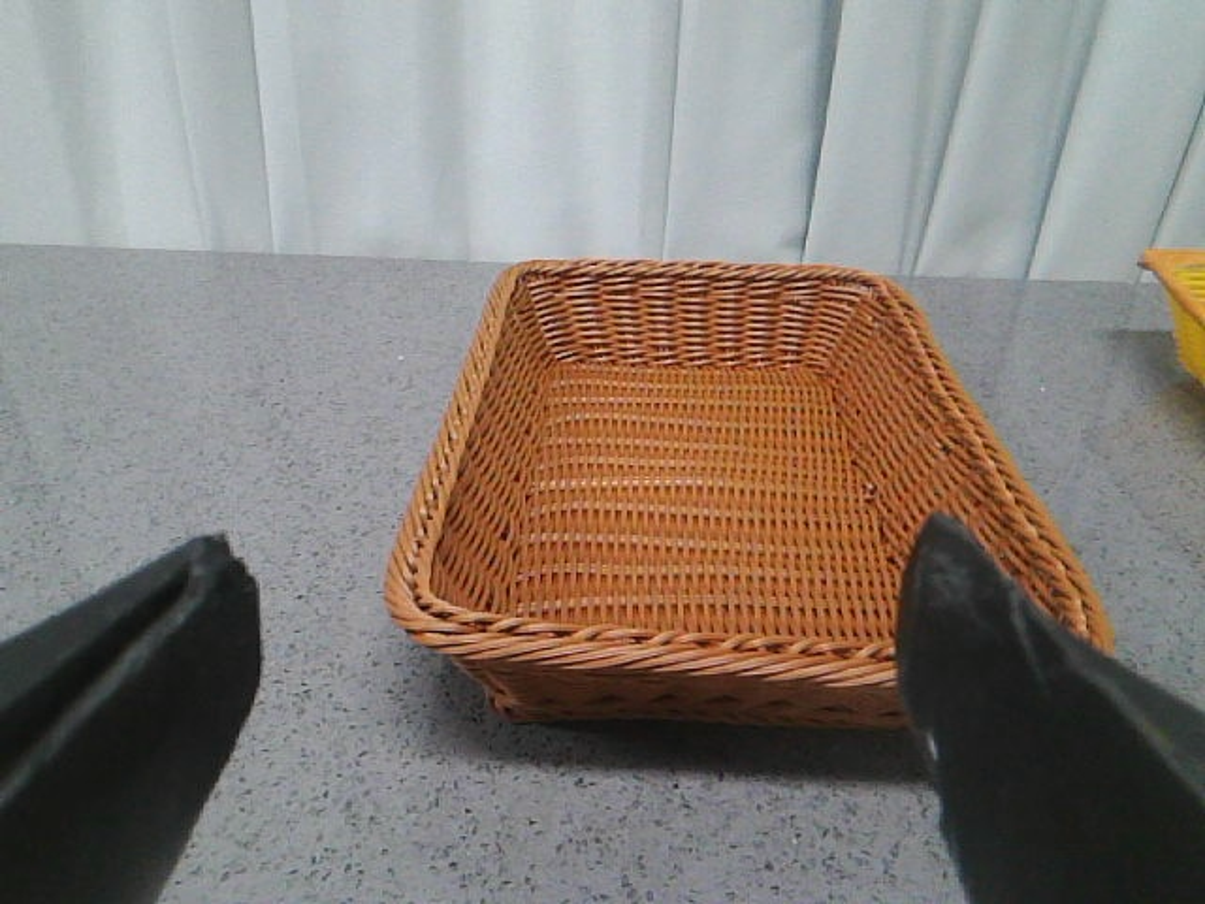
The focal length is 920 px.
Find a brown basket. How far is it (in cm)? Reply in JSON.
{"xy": [688, 469], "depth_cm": 48.0}
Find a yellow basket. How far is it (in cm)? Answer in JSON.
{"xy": [1177, 268], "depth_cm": 60.0}
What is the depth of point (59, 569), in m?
0.41
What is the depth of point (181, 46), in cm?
66.7
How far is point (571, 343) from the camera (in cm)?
58.0
